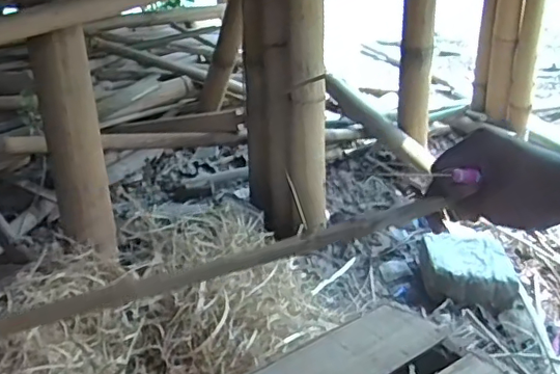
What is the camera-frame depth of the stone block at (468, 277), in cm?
135.1
